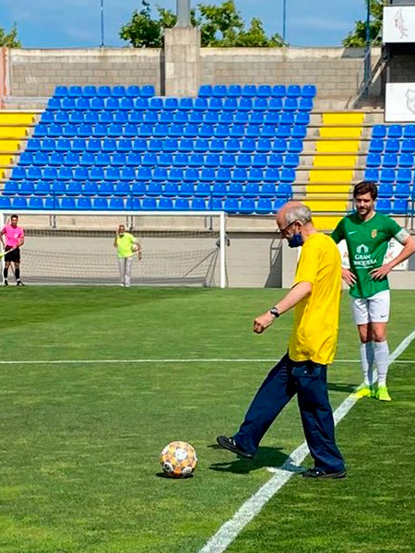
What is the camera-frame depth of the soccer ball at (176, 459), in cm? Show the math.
Opposite edges: (159, 459), (198, 459)
True size across the view ≈ 27.8 cm
Apparent size = 198 − 159 = 39 px
Focal length ≈ 1020 px
Distance from the camera = focal length × true size ÷ apparent size = 1020 × 27.8 ÷ 39 = 727.1 cm
